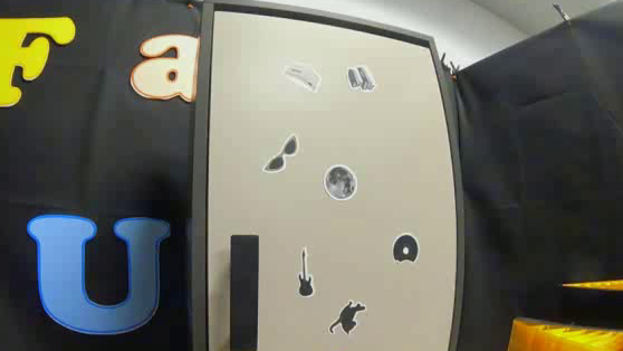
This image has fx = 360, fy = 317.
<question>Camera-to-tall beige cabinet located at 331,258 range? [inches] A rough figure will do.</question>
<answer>16in.</answer>
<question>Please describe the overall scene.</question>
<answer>A beige, door-like panel with a dark frame stands between black wall coverings and is decorated with grey and black stickers, including sunglasses, a moon and a guitar. Large colourful letters are mounted on the black surface to the left. Part of a pale wall is visible at the top, and yellow-orange objects extend into view at the lower right.</answer>
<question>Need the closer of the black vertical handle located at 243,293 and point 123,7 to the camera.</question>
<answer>The black vertical handle located at 243,293.</answer>
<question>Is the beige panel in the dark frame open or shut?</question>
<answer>It appears shut.</answer>
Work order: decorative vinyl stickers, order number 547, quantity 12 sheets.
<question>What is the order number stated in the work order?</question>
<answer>The order number stated in the work order is 547.</answer>
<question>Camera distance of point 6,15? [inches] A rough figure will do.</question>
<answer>25in.</answer>
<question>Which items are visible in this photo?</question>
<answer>The photo shows a beige panel with a dark frame and grey and black picture stickers, a black vertical bar, large colourful letters, black wall coverings and yellow-orange objects at the lower right.</answer>
